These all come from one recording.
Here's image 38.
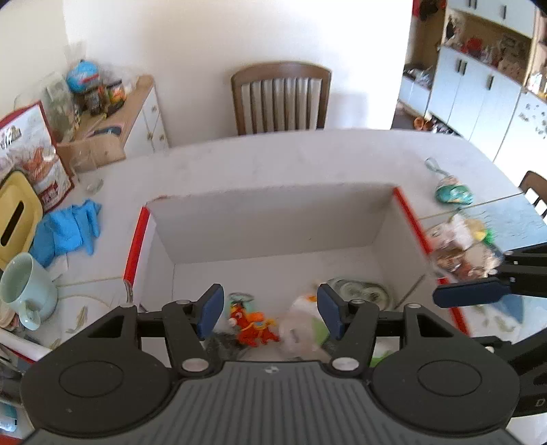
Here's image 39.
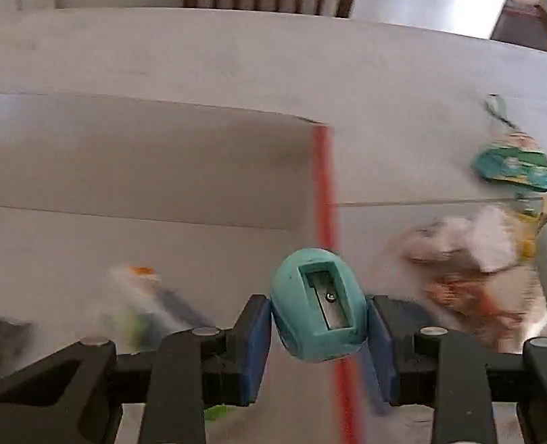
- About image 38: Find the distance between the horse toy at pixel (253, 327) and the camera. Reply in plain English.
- The camera is 22.6 centimetres from the horse toy at pixel (253, 327).
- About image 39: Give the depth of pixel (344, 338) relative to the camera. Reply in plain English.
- Somewhere near 12.7 centimetres.
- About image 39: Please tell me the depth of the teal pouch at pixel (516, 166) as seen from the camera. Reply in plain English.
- 40.6 centimetres or so.
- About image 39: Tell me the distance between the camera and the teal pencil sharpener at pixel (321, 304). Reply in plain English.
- It's 13.1 centimetres away.
